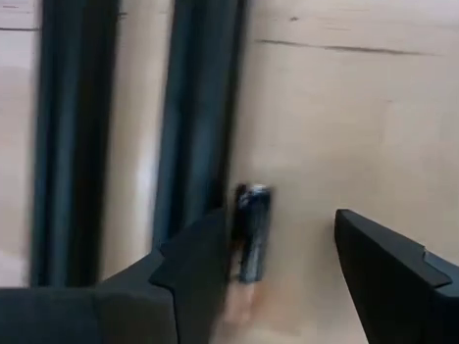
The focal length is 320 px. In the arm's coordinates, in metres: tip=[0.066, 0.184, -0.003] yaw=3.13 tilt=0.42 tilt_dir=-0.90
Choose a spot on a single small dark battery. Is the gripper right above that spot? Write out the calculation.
Single small dark battery: at (252, 234)
Spot straight below the gripper: (288, 222)
Gap right in the image: about -0.012 m
Gap up in the image: about -0.004 m
Image right, in the arm's axes = (cos(yaw), sin(yaw)) = (cos(3.13), sin(3.13)) = (-1.000, 0.012)
Image up, in the arm's axes = (-sin(yaw), cos(yaw)) = (-0.012, -1.000)
Move = gap right * image right + gap up * image up = -0.012 * (-1.000, 0.012) + (-0.004) * (-0.012, -1.000) = (0.012, 0.004) m
Target = tip + move = (0.066, 0.184) + (0.012, 0.004) = (0.078, 0.188) m
Length of the move = sqrt(0.012^2 + 0.004^2) = 0.013 m
Lined up (within 0.02 m)? 0.013 < 0.02, so yes
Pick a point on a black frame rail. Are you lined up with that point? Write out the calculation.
Black frame rail: at (200, 109)
Spot straight below the gripper: (288, 222)
Gap right in the image: about -0.024 m
Gap up in the image: about 0.039 m
Image right, in the arm's axes = (cos(yaw), sin(yaw)) = (cos(3.13), sin(3.13)) = (-1.000, 0.012)
Image up, in the arm's axes = (-sin(yaw), cos(yaw)) = (-0.012, -1.000)
Move = gap right * image right + gap up * image up = -0.024 * (-1.000, 0.012) + 0.039 * (-0.012, -1.000) = (0.024, -0.039) m
Target = tip + move = (0.066, 0.184) + (0.024, -0.039) = (0.090, 0.145) m
Length of the move = sqrt(0.024^2 + (-0.039)^2) = 0.046 m
Lined up (within 0.02 m)? 0.046 >= 0.02, so no
